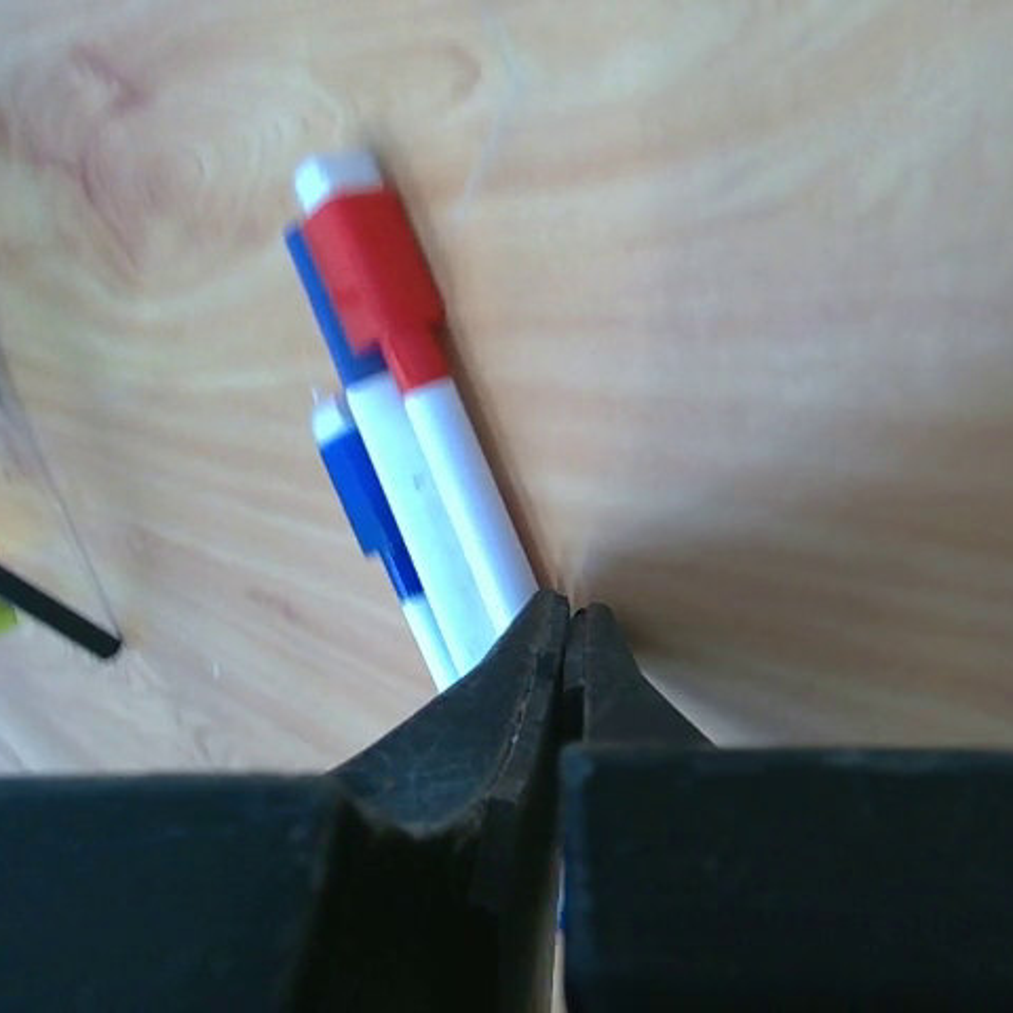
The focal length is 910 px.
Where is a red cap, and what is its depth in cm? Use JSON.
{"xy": [357, 231], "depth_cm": 14.2}
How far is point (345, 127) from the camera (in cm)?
15.4
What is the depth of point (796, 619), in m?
0.124
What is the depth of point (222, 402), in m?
0.215
